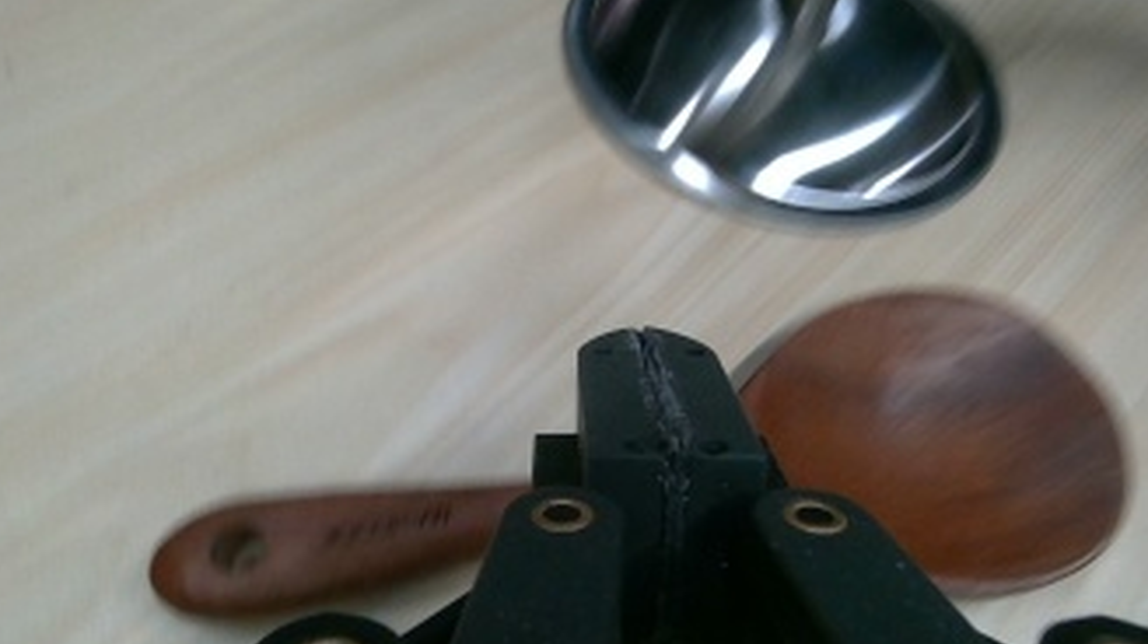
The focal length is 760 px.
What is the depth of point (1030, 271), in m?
0.22
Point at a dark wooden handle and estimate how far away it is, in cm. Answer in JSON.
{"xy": [271, 554], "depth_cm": 14.7}
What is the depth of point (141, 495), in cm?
16.2
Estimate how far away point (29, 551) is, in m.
0.15
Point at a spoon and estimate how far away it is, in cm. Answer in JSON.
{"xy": [925, 411], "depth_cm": 17.8}
